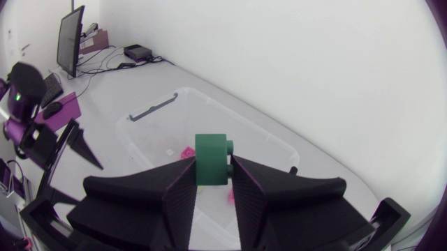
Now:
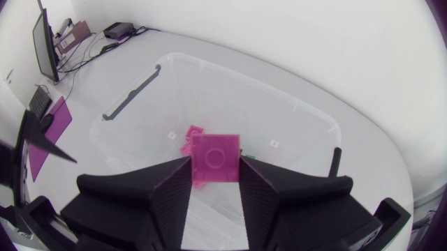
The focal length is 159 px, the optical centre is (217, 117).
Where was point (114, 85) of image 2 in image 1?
[126, 100]
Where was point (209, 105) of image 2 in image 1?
[206, 132]
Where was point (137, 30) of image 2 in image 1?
[154, 58]
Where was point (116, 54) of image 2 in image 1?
[132, 74]
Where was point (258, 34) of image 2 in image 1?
[255, 85]
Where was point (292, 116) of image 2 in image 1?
[264, 145]
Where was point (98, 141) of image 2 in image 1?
[123, 131]
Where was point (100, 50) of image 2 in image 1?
[117, 65]
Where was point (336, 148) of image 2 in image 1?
[292, 167]
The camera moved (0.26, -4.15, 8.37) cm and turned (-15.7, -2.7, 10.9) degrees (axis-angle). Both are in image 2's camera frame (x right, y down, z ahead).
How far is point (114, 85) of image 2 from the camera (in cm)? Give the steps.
In image 1: (126, 100)
Lens distortion: too large to triangulate
Depth ≈ 46.5 cm
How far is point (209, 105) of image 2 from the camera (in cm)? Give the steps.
In image 1: (206, 132)
Lens distortion: small
Without the rotation = (206, 132) rotated by (15.7, 2.7, -10.9) degrees = (212, 89)
Parallax in y = 89 - 105 = -16 px
Pixels from centre = 89 - 117 = -28 px
Depth = (focal length * move down - pixels from centre * move ahead) / parallax = (159 * (-4.15) - (-28) * 8.37) / (-16) = (-659.85 - (-234.36)) / (-16) = -425.49 / (-16) = 26.6 cm
